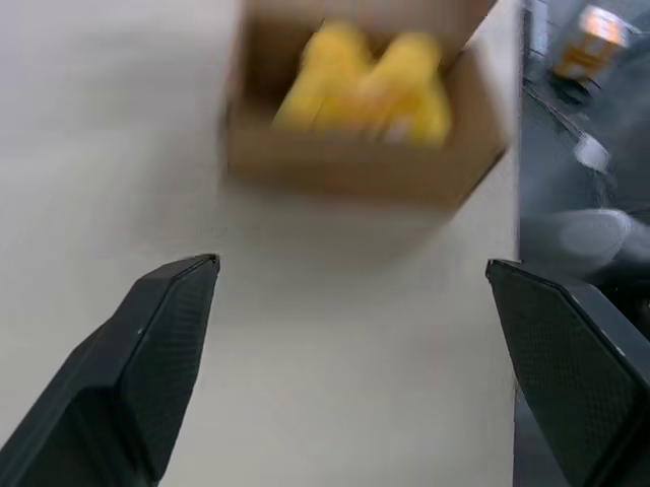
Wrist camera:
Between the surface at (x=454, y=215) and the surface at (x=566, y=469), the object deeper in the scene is the surface at (x=454, y=215).
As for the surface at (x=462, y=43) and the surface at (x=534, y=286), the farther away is the surface at (x=462, y=43).
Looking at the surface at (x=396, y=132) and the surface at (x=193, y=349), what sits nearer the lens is the surface at (x=193, y=349).
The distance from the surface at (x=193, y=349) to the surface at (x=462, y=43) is ten inches.
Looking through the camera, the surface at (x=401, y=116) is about nine inches away.
